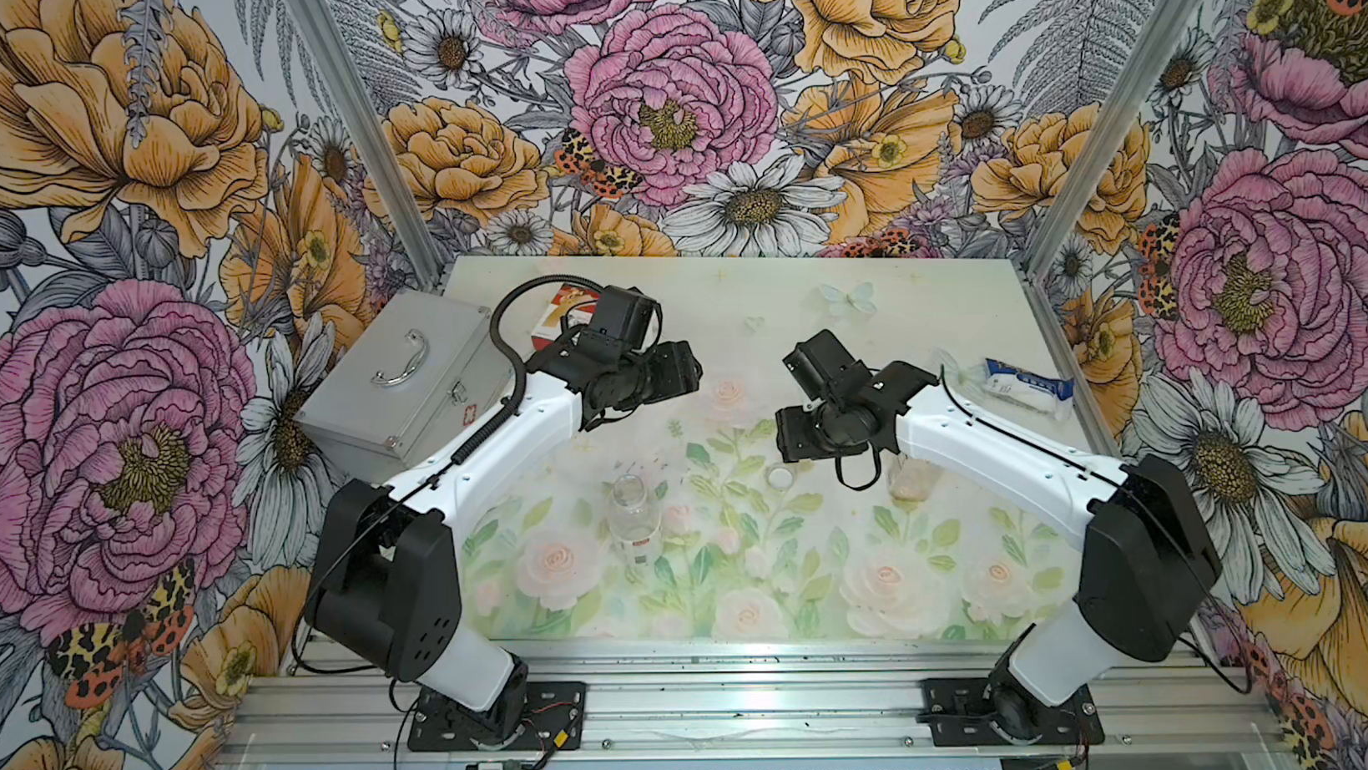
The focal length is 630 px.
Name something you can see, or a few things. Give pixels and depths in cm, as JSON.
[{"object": "blue white bandage packet", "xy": [999, 377], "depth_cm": 104.1}]
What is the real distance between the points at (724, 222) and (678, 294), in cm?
16.1
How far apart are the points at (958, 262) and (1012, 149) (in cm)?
26.2
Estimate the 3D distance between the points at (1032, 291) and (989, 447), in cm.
84.1
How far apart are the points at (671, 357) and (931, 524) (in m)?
0.465
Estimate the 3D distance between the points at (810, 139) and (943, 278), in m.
0.412
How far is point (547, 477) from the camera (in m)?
0.952
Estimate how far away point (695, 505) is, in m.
0.930
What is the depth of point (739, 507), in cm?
93.2
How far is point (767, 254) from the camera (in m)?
1.272
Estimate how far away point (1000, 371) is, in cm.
105.7
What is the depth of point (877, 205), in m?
1.178
